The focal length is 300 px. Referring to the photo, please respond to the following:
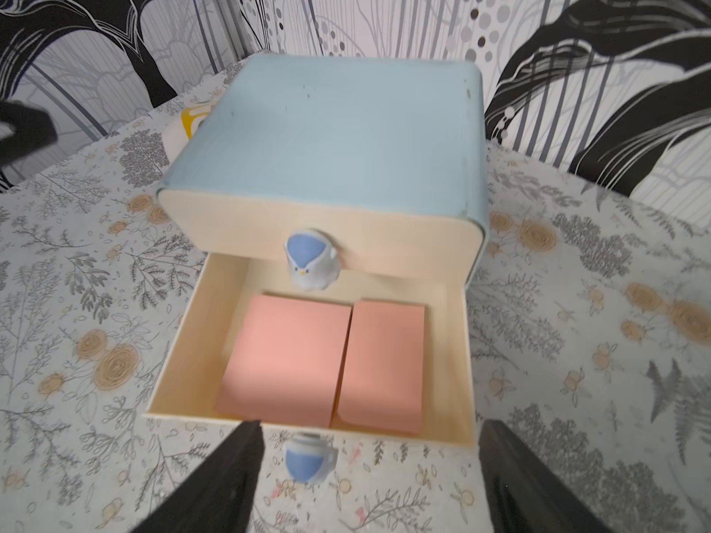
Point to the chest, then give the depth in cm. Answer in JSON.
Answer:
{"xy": [341, 134], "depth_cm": 16.4}

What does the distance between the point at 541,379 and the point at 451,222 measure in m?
0.192

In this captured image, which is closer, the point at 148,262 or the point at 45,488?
the point at 45,488

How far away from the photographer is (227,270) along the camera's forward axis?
0.732ft

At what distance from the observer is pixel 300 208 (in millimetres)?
146

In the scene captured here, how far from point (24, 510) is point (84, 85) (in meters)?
0.540

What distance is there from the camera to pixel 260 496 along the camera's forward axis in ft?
0.735

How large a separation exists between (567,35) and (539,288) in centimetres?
24.2

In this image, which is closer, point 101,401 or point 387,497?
point 387,497

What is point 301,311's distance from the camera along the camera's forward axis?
0.720 feet

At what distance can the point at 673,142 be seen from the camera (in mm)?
285

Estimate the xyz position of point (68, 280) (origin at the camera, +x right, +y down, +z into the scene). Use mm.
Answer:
(-313, 15, 345)

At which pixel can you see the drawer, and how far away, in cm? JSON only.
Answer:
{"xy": [179, 351], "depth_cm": 18.1}

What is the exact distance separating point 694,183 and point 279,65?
16.37 inches

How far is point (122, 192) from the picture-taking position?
41.2cm

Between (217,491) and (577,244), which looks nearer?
(217,491)

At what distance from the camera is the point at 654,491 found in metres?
0.198

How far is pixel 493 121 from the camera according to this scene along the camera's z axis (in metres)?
0.390

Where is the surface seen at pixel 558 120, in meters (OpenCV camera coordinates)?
(0.240, -0.161, 0.340)
